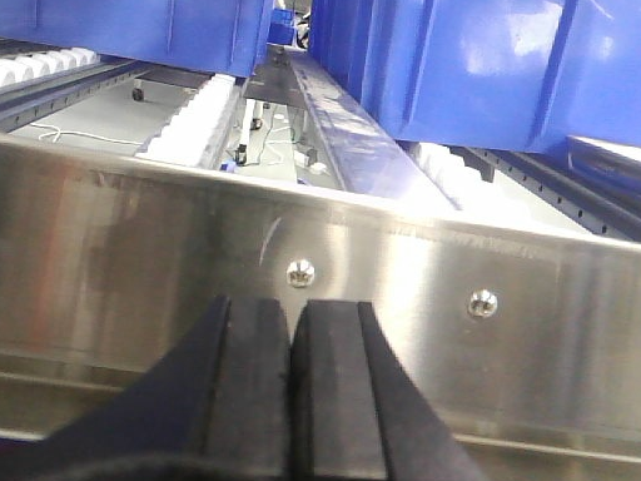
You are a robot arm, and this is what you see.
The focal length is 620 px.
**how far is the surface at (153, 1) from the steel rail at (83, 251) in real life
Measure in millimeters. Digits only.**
522

